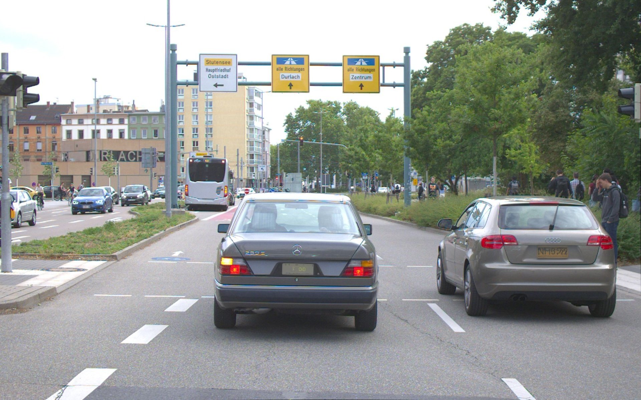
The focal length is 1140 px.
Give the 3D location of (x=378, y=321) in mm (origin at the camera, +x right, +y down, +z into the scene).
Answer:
(601, 1241, 11376)

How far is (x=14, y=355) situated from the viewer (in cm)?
960

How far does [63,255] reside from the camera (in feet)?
69.0

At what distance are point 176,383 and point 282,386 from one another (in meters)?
0.80

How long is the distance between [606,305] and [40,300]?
6.62 metres

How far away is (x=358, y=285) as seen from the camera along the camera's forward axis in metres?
10.6

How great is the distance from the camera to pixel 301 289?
34.7 feet

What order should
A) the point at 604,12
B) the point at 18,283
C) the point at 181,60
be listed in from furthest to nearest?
the point at 181,60 → the point at 604,12 → the point at 18,283

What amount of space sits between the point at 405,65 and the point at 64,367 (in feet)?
146

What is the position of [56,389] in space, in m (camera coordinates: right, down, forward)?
(-1.89, 1.39, 8.28)

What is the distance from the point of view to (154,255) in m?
21.9

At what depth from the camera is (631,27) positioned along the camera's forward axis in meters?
43.0

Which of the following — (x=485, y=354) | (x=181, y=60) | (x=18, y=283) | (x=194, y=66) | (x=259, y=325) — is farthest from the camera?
(x=194, y=66)

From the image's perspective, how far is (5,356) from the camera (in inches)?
377

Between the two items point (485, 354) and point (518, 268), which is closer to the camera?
point (485, 354)

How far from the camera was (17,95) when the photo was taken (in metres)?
18.1

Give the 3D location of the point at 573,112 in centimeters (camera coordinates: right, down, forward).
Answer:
(1437, -466, 6443)

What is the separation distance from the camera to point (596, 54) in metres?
42.3

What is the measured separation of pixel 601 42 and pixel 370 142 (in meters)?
32.1

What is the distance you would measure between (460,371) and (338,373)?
3.82 ft

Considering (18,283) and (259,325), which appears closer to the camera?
(259,325)

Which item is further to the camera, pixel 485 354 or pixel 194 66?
pixel 194 66

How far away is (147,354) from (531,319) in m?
5.31
